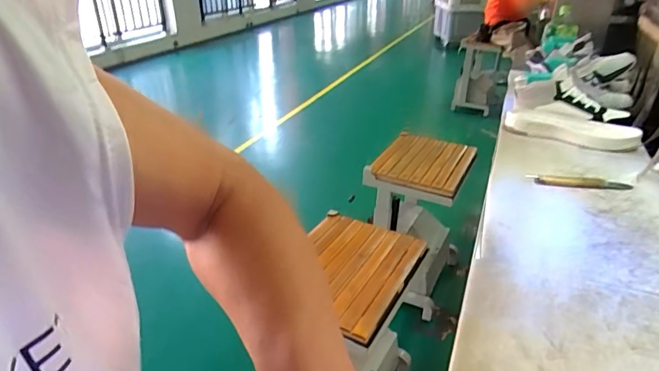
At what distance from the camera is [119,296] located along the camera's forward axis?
29.2 cm

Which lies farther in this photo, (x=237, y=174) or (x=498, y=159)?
(x=498, y=159)

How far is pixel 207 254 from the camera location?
348mm

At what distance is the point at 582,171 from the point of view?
2.982 ft

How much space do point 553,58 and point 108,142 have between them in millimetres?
1246

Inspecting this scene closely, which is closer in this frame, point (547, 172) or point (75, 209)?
point (75, 209)

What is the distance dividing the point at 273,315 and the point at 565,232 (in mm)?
572

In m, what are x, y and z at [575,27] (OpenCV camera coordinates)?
(0.830, -0.531, 1.546)

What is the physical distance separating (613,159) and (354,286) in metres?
0.612

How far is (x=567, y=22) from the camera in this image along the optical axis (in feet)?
5.005

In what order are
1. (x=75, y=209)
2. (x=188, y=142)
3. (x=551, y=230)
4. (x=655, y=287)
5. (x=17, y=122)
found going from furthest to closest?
(x=551, y=230) > (x=655, y=287) > (x=188, y=142) > (x=75, y=209) > (x=17, y=122)

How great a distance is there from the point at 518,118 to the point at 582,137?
145mm

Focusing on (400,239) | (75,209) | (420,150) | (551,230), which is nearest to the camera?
(75,209)

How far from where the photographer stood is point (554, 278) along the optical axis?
2.001ft

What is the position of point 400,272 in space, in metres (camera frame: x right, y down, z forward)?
(0.165, 0.203, 1.046)

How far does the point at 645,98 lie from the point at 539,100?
28.8cm

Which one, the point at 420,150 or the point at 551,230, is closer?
the point at 551,230

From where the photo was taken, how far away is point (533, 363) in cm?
48.6

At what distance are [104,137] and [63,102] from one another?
2.8 cm

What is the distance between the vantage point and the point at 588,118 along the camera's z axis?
1.092 m

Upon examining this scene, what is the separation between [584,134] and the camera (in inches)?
41.64

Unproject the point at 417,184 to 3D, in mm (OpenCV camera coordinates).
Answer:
(276, -3, 1422)

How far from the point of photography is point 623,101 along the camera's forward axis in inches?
47.59
